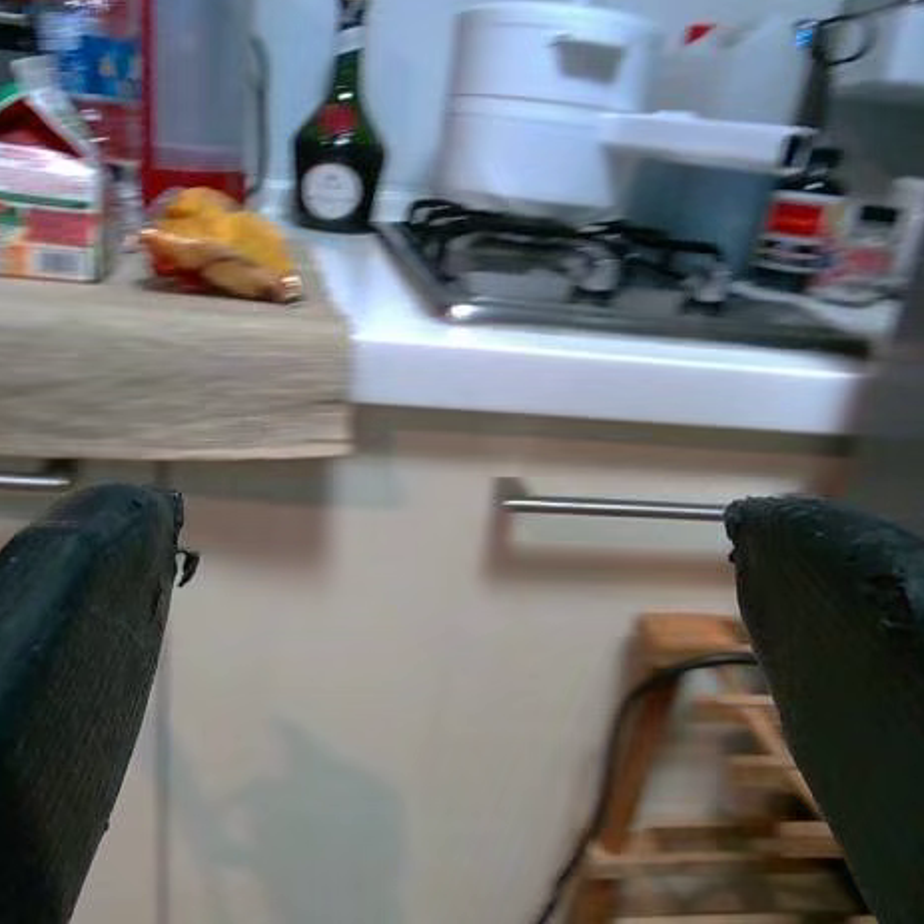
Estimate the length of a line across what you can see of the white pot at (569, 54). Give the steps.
Physical size ≈ 18.4 cm
Edges: (456, 44), (657, 62)
Apparent size = √((657 − 456)² + (62 − 44)²) = 202 px
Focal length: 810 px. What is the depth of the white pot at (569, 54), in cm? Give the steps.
Depth = focal length × physical size / apparent size = 810 × 18.4 / 202 = 73.8 cm
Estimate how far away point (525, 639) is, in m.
0.496
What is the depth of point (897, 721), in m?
0.069
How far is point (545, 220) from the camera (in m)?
0.738
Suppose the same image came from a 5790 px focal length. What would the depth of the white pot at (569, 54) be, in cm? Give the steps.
Depth = focal length × physical size / apparent size = 5790 × 18.4 / 202 = 527.4 cm
